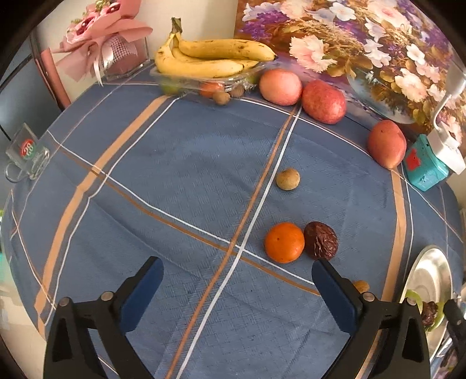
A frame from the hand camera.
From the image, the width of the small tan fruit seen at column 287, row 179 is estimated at 3 cm.
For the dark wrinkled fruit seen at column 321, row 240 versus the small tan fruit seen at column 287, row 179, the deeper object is the small tan fruit.
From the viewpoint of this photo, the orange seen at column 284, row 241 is 15 cm away.
